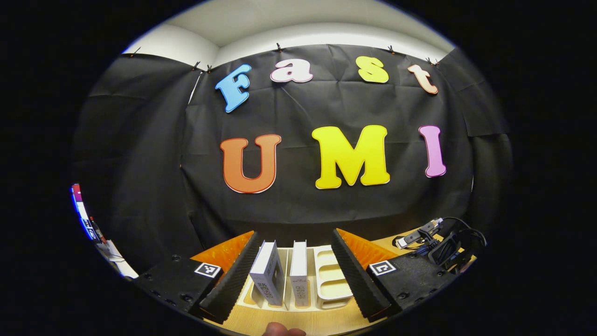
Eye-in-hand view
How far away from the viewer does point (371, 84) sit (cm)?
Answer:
Around 58.0 cm.
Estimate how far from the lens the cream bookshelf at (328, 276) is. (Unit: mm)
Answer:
Around 260 mm.
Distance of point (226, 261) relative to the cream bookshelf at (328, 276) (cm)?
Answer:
Around 30.4 cm.
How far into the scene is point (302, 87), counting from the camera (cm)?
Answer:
Around 63.4 cm.
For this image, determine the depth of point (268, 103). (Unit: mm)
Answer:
Around 658 mm.
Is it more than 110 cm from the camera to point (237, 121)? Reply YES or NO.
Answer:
NO.
